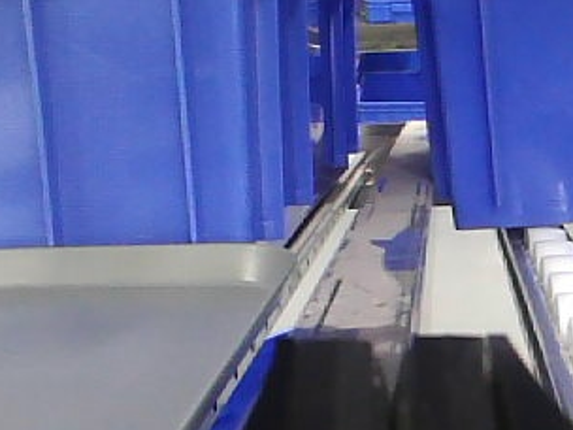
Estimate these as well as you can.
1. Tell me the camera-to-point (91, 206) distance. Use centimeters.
44.2 centimeters.
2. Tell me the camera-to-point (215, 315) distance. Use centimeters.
37.5 centimeters.
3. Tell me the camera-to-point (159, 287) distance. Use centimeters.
42.1 centimeters.
